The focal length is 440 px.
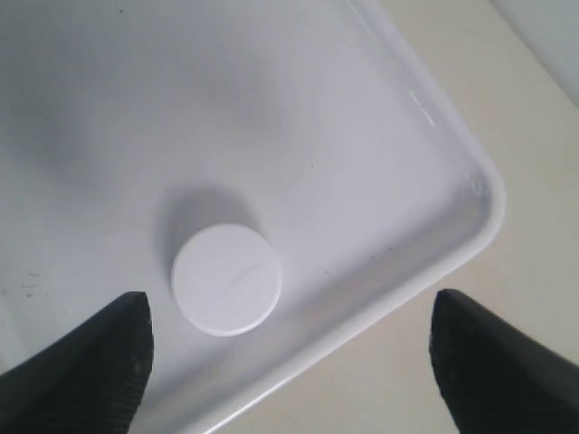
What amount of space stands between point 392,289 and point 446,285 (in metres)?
0.027

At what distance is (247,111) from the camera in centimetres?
19.6

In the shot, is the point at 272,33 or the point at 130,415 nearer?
the point at 130,415

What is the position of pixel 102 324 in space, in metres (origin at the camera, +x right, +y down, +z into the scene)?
(-0.040, 0.027, 0.096)

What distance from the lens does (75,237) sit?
169 mm

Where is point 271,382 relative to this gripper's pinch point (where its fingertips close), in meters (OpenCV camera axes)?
(-0.007, 0.032, 0.041)

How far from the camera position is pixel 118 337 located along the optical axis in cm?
9.8

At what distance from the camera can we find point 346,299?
0.175 m

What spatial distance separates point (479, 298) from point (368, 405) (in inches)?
2.55

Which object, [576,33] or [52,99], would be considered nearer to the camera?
[52,99]

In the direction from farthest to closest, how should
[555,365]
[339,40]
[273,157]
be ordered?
1. [339,40]
2. [273,157]
3. [555,365]

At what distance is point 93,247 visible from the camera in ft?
0.553

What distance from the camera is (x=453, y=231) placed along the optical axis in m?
0.192

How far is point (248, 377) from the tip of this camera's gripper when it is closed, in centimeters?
5.0

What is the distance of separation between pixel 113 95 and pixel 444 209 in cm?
15.0

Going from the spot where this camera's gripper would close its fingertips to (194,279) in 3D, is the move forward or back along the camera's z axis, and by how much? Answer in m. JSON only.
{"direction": "forward", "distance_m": 0.041}

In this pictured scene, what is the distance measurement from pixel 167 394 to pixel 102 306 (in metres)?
0.039

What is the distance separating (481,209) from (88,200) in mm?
165

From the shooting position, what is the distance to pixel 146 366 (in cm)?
11.5

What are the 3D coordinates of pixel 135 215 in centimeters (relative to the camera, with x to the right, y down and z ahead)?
(-6.0, 0.6, 17.5)

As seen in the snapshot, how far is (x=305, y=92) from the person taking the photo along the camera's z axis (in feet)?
0.668

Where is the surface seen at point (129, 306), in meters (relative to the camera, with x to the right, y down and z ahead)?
(-0.037, 0.025, 0.104)

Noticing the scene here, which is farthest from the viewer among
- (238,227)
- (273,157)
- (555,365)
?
(273,157)

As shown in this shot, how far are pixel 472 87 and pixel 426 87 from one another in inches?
1.13

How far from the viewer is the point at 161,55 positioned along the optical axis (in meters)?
0.197

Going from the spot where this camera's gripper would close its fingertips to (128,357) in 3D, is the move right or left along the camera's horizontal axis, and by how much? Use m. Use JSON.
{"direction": "left", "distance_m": 0.038}

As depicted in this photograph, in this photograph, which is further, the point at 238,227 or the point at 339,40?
the point at 339,40
